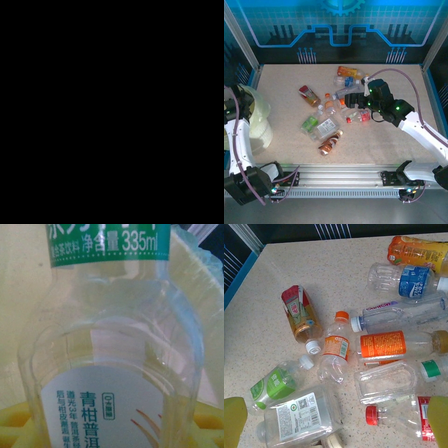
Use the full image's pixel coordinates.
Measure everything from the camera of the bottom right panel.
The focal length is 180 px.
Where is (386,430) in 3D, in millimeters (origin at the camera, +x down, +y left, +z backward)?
(161, -87, -311)

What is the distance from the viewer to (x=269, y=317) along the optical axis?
0.538 meters

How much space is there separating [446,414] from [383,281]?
0.353 m

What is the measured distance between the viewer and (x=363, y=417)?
33.2 centimetres

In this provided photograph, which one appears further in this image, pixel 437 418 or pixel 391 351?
pixel 391 351

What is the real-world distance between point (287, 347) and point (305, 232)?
1.379 ft

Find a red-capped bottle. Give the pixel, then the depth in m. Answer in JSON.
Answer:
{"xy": [395, 415], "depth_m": 0.304}

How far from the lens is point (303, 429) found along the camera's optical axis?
308 mm

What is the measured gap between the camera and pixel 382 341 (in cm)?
32.0

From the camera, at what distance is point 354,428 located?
329 mm

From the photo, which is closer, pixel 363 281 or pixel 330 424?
pixel 330 424

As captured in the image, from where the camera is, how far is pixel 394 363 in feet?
1.016

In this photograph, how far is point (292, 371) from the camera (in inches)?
15.18

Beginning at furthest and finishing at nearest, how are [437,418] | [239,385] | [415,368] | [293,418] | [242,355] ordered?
[242,355] > [239,385] > [293,418] > [415,368] > [437,418]

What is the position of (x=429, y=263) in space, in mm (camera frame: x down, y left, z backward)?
(-149, -193, -380)

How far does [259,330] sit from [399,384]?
0.413m

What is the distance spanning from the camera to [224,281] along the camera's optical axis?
0.692 m

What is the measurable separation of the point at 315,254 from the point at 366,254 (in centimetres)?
17.5
